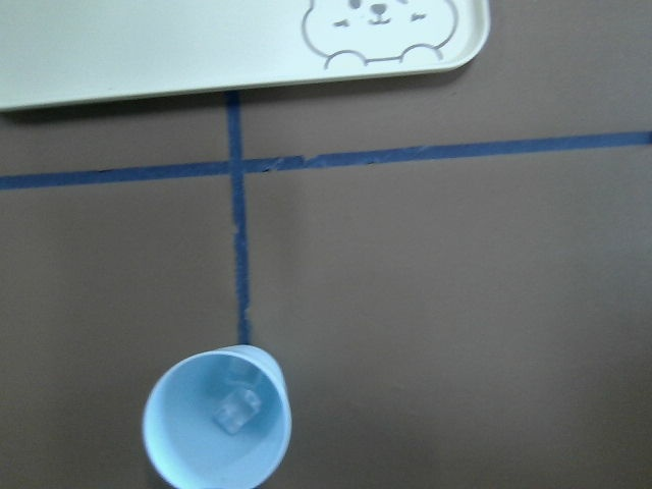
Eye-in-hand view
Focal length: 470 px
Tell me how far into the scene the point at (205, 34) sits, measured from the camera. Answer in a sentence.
Relative to the camera, the point at (205, 34) sits at a depth of 342 mm.
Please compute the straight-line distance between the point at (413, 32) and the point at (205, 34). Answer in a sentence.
The estimated distance from the point at (205, 34) to the point at (413, 32) is 151 mm.
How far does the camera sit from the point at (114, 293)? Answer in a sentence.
The estimated depth of the point at (114, 293) from the camera is 332 mm.
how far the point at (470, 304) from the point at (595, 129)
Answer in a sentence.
The actual distance between the point at (470, 304) and the point at (595, 129) is close to 157 mm.
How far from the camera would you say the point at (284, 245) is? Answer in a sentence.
Along the camera's viewing axis, the point at (284, 245) is 336 mm out.
